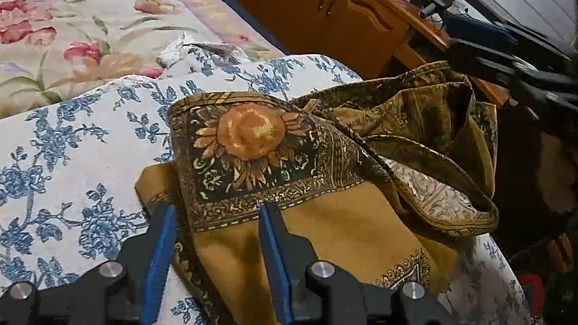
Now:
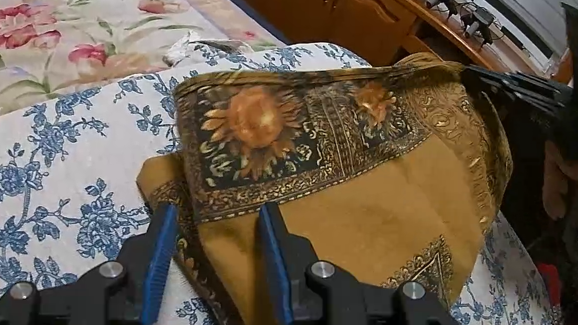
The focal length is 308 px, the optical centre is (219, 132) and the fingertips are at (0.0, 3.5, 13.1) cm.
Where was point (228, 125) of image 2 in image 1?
[219, 141]
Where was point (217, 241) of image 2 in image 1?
[210, 248]
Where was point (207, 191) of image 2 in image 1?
[201, 203]
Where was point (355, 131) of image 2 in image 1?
[351, 148]
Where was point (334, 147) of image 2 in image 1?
[329, 160]
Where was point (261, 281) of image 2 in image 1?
[254, 283]
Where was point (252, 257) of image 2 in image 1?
[243, 262]
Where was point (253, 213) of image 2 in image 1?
[247, 222]
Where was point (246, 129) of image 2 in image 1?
[237, 143]
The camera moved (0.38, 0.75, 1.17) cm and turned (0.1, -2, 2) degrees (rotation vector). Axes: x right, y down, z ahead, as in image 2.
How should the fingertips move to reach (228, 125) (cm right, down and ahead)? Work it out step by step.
Same point in image 1: (219, 141)
Lens distortion: small
Corrected for the turn = (219, 141) rotated by (-0.1, 2, -2) degrees = (230, 141)
Disparity in y = 141 − 125 = 16 px
Pixels from centre = 141 − 132 = 9 px
Depth = (focal length × move down − pixels from centre × move ahead) ÷ disparity = (308 × 0.75 − 9 × 1.17) ÷ 16 = (231 − 10.53) ÷ 16 = 220.47 ÷ 16 = 13.8 cm
Right of the camera = (x − centre x) × depth ÷ focal length = (228 − 219) × 13.8 ÷ 308 = 0.4 cm
Down from the camera = (y − centre y) × depth ÷ focal length = (125 − 132) × 13.8 ÷ 308 = -0.3 cm
Offset = (right, down, depth) − fingertips = (0.4, -0.3, 13.8) − (0.0, 3.5, 13.1) = (0.4, -3.8, 0.7) cm
Would the fingertips close on that exact spot? no
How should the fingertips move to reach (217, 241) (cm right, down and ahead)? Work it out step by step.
Same point in image 1: (210, 248)
Lens distortion: small
Corrected for the turn = (210, 248) rotated by (-0.1, 2, -2) degrees = (225, 249)
Disparity in x = 225 − 217 = 8 px, too small to triangulate
Depth ≈ 12.6 cm
Right of the camera ≈ -0.1 cm
Down from the camera ≈ 4.7 cm
Offset = (right, down, depth) − fingertips = (-0.1, 4.7, 12.6) − (0.0, 3.5, 13.1) = (-0.1, 1.2, -0.5) cm
Would the fingertips close on that exact spot? maybe
